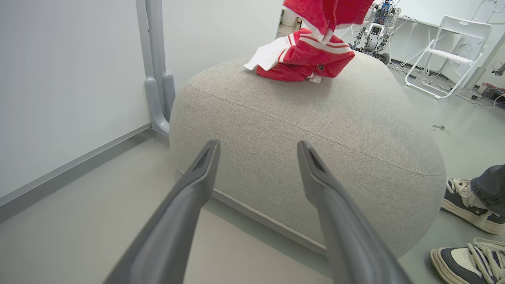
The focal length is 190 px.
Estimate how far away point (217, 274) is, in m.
0.401
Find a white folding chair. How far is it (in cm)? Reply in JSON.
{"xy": [447, 55], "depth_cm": 184.9}
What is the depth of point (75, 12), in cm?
36.9
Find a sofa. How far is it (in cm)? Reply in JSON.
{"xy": [315, 126], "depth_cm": 32.0}
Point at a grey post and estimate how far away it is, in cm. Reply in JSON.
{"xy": [156, 71], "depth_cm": 60.6}
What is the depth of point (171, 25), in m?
0.587
